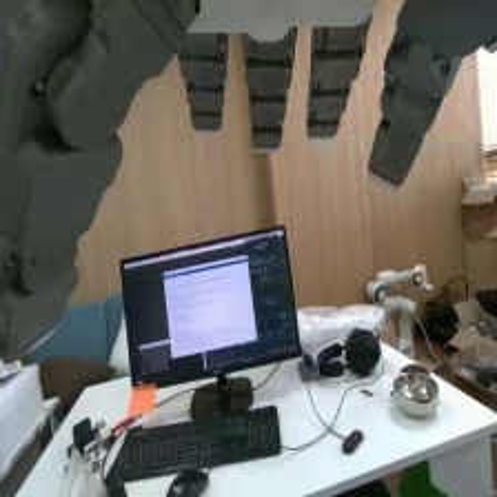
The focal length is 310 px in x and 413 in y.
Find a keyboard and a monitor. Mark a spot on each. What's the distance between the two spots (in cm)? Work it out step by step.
Keyboard: pixel (227, 438), depth ≈ 80.9 cm
Monitor: pixel (220, 307), depth ≈ 98.2 cm
Gap in the image plane ≈ 24.1 cm
Depth gap = 98.2 - 80.9 = 17.3 cm
Total distance = sqrt(gap in the image plane^2 + depth gap^2) = sqrt(24.1^2 + 17.3^2) = 29.7 cm
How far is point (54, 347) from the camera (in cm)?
222.6
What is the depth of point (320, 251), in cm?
264.3
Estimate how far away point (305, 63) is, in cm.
257.8
